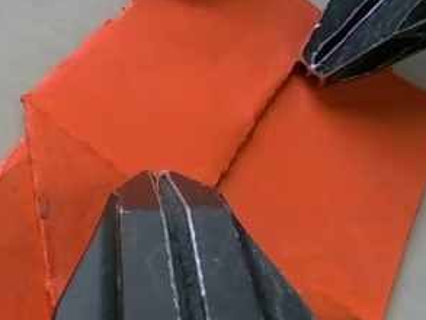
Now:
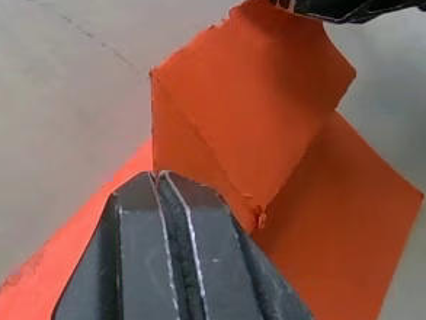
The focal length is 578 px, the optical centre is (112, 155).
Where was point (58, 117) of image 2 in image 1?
[12, 53]
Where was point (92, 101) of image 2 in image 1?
[54, 31]
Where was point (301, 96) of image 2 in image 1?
moved
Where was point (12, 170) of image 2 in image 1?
out of view
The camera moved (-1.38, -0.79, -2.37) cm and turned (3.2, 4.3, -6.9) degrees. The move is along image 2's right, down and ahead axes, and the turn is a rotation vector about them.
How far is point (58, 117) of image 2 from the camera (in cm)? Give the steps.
In image 1: (12, 53)
Lens distortion: small
Corrected for the turn = (12, 53) rotated by (-3.2, -4.3, 6.9) degrees = (-21, 71)
Disparity in x = -21 − 58 = -79 px
Pixels from centre = -21 − 112 = -133 px
Depth = (focal length × move right − pixels from centre × move ahead) / disparity = (578 × (-1.38) − (-133) × (-2.37)) / (-79) = (-797.64 − 315.21) / (-79) = -1112.85 / (-79) = 14.1 cm
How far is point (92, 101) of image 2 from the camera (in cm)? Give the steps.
In image 1: (54, 31)
Lens distortion: small
Corrected for the turn = (54, 31) rotated by (-3.2, -4.3, 6.9) degrees = (24, 55)
Disparity in x = 24 − 92 = -68 px
Pixels from centre = 24 − 112 = -88 px
Depth = (focal length × move right − pixels from centre × move ahead) / disparity = (578 × (-1.38) − (-88) × (-2.37)) / (-68) = (-797.64 − 208.56) / (-68) = -1006.2 / (-68) = 14.8 cm
